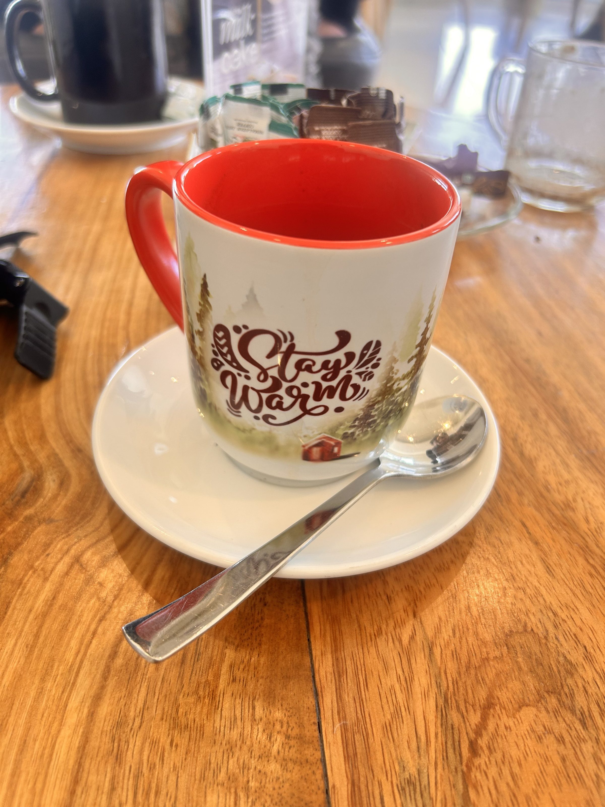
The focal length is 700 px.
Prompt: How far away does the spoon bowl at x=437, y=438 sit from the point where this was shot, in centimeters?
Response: approximately 25.0 centimeters

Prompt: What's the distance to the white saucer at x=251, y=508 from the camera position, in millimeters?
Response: approximately 229 millimeters

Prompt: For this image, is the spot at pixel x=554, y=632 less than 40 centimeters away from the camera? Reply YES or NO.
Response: YES

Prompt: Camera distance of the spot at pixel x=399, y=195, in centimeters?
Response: approximately 23.5 centimeters

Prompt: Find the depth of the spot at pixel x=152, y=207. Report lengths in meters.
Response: approximately 0.252 meters

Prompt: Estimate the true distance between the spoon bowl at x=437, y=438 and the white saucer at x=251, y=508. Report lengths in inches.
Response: approximately 2.8 inches

